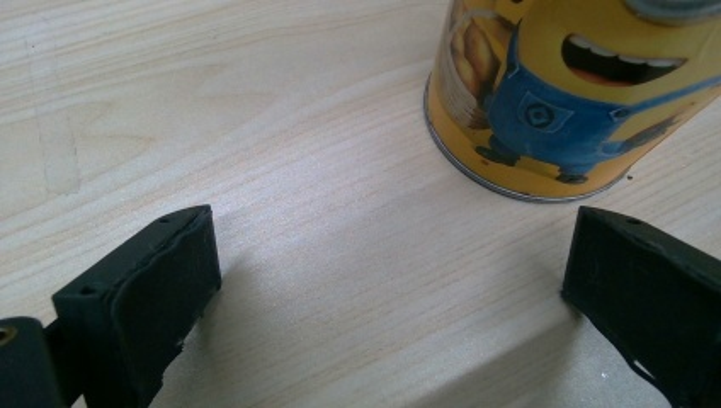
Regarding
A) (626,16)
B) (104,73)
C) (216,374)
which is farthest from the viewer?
(104,73)

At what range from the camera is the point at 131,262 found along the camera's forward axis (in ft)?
0.202

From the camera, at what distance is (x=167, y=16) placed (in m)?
0.144

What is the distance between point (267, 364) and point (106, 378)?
0.038 meters

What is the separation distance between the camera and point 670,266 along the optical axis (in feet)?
0.203

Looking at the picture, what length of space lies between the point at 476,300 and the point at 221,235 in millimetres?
72

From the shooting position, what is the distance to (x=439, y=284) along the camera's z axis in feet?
0.321

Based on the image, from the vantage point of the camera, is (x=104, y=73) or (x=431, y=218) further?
(x=104, y=73)

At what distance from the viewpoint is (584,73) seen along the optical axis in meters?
0.067

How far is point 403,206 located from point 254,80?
70 mm

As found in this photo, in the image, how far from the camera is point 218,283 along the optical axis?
0.094 meters

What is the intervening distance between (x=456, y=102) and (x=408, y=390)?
7.3 cm

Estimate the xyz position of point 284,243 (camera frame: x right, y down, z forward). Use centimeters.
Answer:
(-2.1, 1.1, 10.3)

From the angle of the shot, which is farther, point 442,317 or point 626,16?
point 442,317

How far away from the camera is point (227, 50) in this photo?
0.446 feet

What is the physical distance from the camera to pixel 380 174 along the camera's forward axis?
0.370 feet

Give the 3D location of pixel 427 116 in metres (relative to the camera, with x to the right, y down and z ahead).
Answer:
(0.022, -0.029, 0.121)
